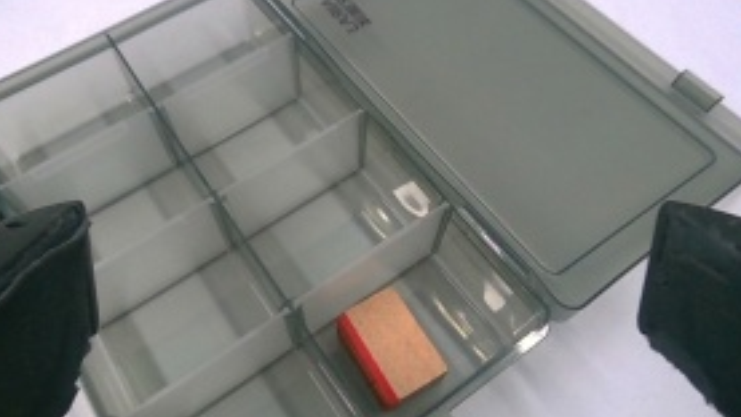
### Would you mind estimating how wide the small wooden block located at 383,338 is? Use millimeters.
25 millimeters.

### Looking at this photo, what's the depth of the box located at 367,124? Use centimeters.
22 centimeters.

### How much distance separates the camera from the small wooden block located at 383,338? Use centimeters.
20 centimeters.

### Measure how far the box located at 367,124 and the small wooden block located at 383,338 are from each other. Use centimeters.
8 centimeters.

